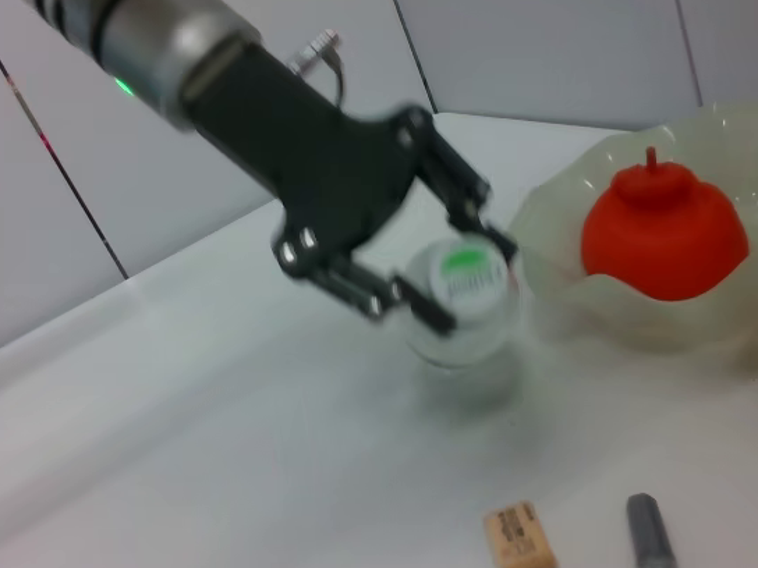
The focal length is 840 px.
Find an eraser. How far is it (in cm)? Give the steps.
Pixel: (520, 549)
Edge pixels: (492, 555), (543, 534)
Span in pixels = sqrt((543 - 492)**2 + (555 - 534)**2) = 55 px
Actual span ~ 2.3 cm
Depth = focal length * actual span / span in pixels = 840 * 2.3 / 55 = 35.1 cm
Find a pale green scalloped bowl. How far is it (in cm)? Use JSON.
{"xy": [746, 149], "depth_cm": 53.1}
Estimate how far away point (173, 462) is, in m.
0.529
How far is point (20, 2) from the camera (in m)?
0.800
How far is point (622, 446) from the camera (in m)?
0.388
